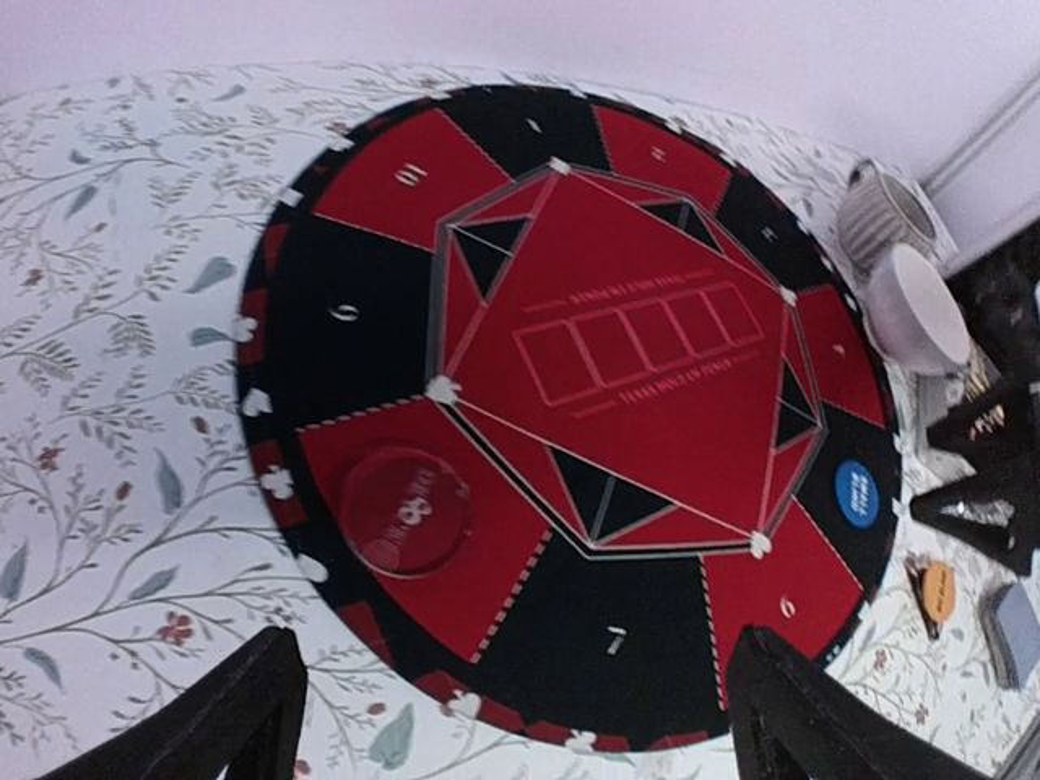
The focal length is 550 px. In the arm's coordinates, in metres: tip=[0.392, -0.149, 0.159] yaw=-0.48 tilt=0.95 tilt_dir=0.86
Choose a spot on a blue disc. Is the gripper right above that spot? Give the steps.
Blue disc: pixel (853, 483)
Where the gripper would land: (411, 650)
Gap right in the image ≈ 0.295 m
Gap up in the image ≈ 0.092 m
Image right, in the arm's axes = (cos(yaw), sin(yaw)) = (cos(-0.48), sin(-0.48)) = (0.887, -0.462)
Image up, in the arm's axes = (-sin(yaw), cos(yaw)) = (0.462, 0.887)
Move = gap right × image right + gap up × image up = 0.295 × (0.887, -0.462) + 0.092 × (0.462, 0.887) = (0.304, -0.055) m
Goal = tip + move = (0.392, -0.149) + (0.304, -0.055) = (0.696, -0.204) m
Distance to move = √(0.304² + (-0.055)²) = 0.309 m
Lined up (within 0.02 m)? 0.309 ≥ 0.02, so no
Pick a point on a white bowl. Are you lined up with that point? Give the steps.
White bowl: pixel (915, 320)
Where the gripper would land: (411, 650)
Gap right in the image ≈ 0.347 m
Gap up in the image ≈ 0.201 m
Image right, in the arm's axes = (cos(yaw), sin(yaw)) = (cos(-0.48), sin(-0.48)) = (0.887, -0.462)
Image up, in the arm's axes = (-sin(yaw), cos(yaw)) = (0.462, 0.887)
Move = gap right × image right + gap up × image up = 0.347 × (0.887, -0.462) + 0.201 × (0.462, 0.887) = (0.401, 0.018) m
Goal = tip + move = (0.392, -0.149) + (0.401, 0.018) = (0.793, -0.131) m
Distance to move = √(0.401² + 0.018²) = 0.401 m
Lined up (within 0.02 m)? 0.401 ≥ 0.02, so no
